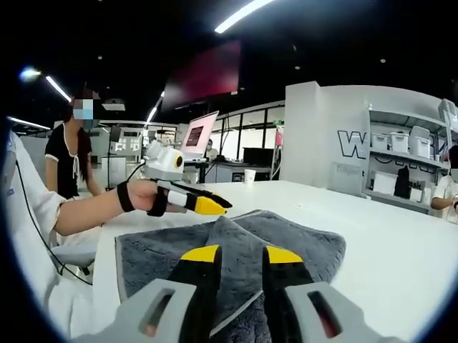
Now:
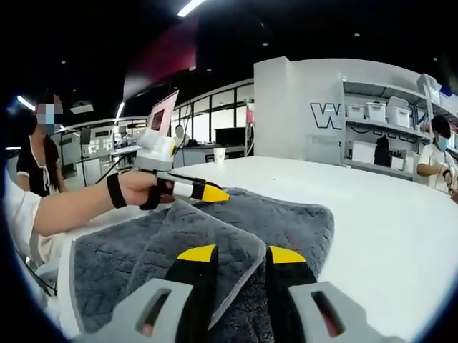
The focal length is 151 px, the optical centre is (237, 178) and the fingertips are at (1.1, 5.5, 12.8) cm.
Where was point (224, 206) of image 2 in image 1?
[258, 227]
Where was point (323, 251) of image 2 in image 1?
[334, 268]
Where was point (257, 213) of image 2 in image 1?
[285, 235]
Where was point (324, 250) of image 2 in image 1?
[335, 268]
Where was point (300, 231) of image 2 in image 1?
[317, 252]
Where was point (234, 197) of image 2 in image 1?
[266, 220]
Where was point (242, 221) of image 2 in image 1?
[272, 240]
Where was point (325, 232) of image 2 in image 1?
[337, 254]
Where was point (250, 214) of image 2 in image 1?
[279, 235]
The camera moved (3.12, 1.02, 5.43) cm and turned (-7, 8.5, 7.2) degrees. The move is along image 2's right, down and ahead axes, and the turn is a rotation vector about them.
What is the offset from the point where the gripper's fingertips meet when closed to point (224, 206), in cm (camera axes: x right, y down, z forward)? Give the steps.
Match in image 1: (258, 227)
Lens distortion: too large to triangulate
Depth by eye ≈ 25.5 cm
Right of the camera = (x - centre x) × depth / focal length = (224 - 237) × 25.5 / 151 = -2.2 cm
Down from the camera = (y - centre y) × depth / focal length = (206 - 178) × 25.5 / 151 = 4.7 cm
From the fingertips = (right, down, depth) - fingertips = (-2.2, 4.7, 25.5) - (1.1, 5.5, 12.8) = (-3.3, -0.8, 12.7) cm
Between the fingers? no
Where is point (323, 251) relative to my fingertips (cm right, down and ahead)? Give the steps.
Match in image 1: (334, 268)
Lens distortion: too large to triangulate
Depth by eye ≈ 14.0 cm
Right of the camera ≈ 10.0 cm
Down from the camera ≈ 8.5 cm
From the fingertips = (right, down, depth) - fingertips = (10.0, 8.5, 14.0) - (1.1, 5.5, 12.8) = (8.9, 3.0, 1.2) cm
Between the fingers? no
